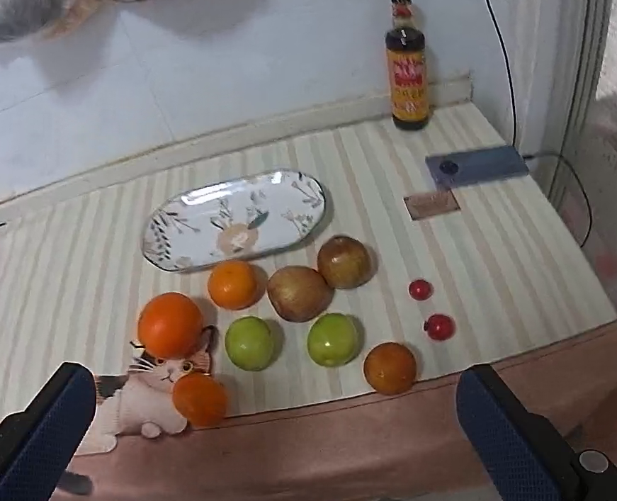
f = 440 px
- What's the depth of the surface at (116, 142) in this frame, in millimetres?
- 713 mm
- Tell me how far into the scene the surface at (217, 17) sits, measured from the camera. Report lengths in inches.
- 22.7 in
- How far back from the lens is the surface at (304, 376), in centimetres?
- 47.8 cm
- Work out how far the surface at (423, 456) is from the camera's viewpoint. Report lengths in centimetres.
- 40.5 cm
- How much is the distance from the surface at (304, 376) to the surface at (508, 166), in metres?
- 0.437 m
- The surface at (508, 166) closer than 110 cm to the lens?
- yes
